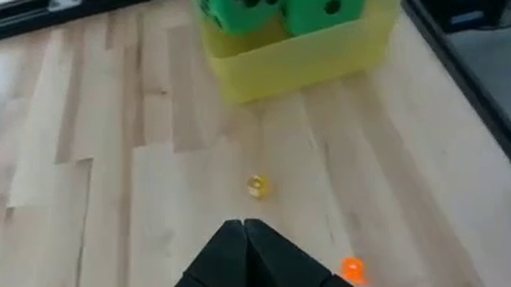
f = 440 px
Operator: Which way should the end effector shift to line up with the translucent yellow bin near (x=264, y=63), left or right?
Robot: Right
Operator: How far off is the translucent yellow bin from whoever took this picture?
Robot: 41.8 cm
